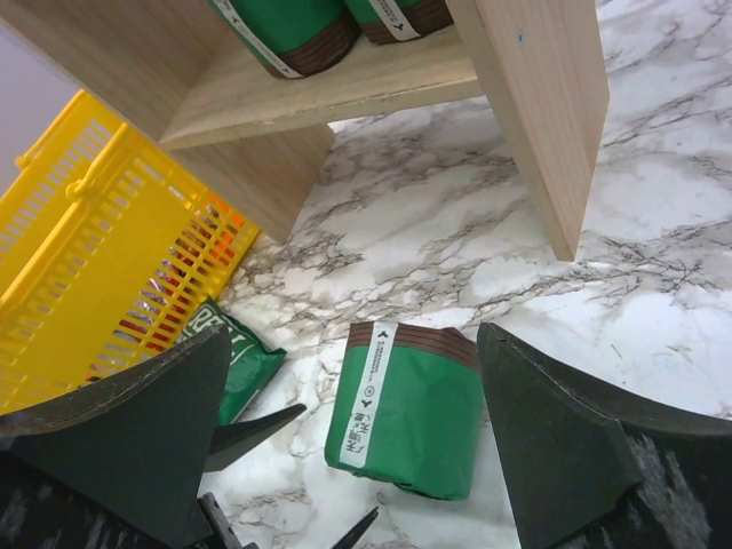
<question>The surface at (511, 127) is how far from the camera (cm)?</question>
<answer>Roughly 28.1 centimetres from the viewpoint.</answer>
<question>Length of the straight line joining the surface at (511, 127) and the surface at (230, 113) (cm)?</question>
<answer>roughly 26.4 centimetres</answer>
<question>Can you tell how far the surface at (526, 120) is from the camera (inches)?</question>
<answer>Somewhere near 11.0 inches.</answer>
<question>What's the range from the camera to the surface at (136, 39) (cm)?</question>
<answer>Looks like 45.5 centimetres.</answer>
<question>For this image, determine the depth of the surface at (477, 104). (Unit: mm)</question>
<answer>Maybe 566 millimetres.</answer>
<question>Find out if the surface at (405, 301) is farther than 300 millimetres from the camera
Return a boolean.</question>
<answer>true</answer>
